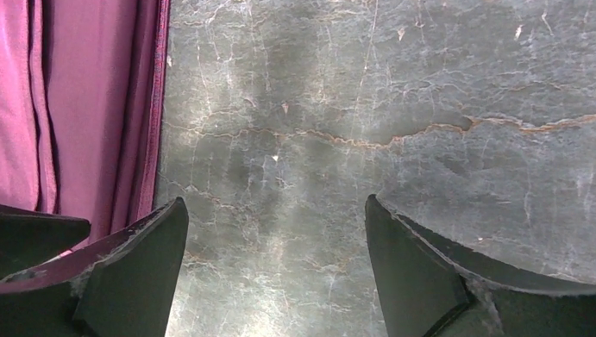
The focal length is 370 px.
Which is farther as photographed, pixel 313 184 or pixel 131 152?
pixel 131 152

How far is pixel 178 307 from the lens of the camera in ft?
0.708

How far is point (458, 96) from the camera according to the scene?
0.142 meters

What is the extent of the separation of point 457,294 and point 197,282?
0.537 feet

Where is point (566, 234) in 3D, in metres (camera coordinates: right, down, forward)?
(0.094, 0.023, 0.135)

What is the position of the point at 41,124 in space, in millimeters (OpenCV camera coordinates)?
(-171, -29, 238)

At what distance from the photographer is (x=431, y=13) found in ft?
0.465

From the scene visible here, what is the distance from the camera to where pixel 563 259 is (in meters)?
0.136

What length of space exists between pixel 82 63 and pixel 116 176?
7.3cm

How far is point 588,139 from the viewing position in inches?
5.05

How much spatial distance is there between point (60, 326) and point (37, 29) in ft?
0.760

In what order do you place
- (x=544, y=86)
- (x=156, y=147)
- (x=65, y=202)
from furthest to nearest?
(x=65, y=202) → (x=156, y=147) → (x=544, y=86)

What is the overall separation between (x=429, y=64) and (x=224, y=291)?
0.150 metres

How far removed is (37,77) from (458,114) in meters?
0.248

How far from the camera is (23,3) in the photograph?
22.4cm

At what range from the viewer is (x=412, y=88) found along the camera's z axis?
14.8cm

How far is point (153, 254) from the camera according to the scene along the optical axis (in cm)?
10.7

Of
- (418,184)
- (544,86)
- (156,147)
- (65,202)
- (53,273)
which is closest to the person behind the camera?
(53,273)

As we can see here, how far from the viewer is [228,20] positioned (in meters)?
0.177

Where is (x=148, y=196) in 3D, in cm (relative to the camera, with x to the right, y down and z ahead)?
(-8.6, 1.6, 21.0)

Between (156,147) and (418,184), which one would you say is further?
(156,147)

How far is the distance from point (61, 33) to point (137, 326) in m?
0.209

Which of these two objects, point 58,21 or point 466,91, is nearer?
point 466,91
